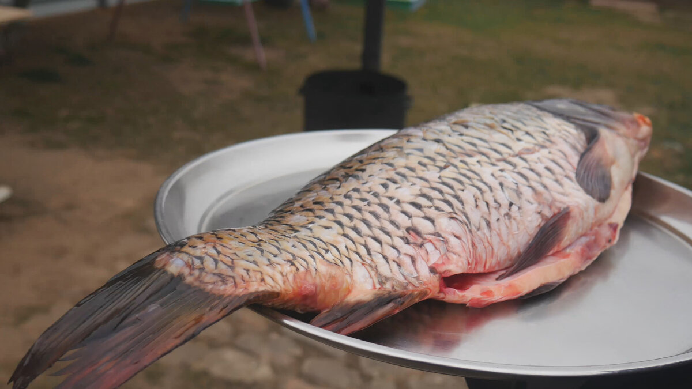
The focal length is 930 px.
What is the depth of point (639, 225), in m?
0.717
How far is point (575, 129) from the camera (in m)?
0.720
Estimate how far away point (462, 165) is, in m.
0.653
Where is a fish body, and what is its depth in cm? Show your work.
Pixel: (378, 234)
Edges: (10, 380), (645, 147)
Apparent size = sqrt((645 - 10)^2 + (380 - 147)^2) = 676 px
Real size: about 45.0 cm
Distance from the camera = focal length * real size / apparent size = 930 * 45.0 / 676 = 61.9 cm
